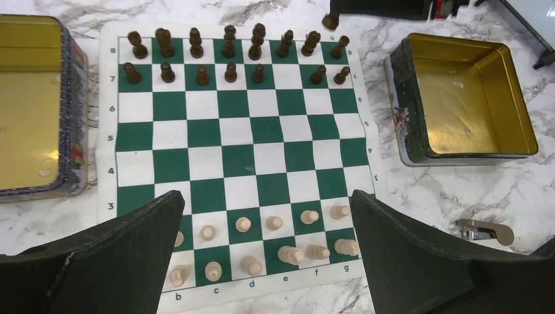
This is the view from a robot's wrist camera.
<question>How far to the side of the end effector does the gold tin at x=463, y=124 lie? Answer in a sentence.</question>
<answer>The lateral shift required before the jaws line up with the gold tin at x=463, y=124 is 28.2 centimetres to the right.</answer>
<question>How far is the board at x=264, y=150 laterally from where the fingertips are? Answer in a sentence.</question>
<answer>The TCP must translate sideways to align with the board, by 1.0 centimetres to the left.</answer>
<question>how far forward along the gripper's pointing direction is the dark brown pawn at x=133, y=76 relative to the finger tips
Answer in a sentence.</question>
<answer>Projected onto the approach axis, the distance from the fingertips to the dark brown pawn at x=133, y=76 comes to 19.9 centimetres.</answer>
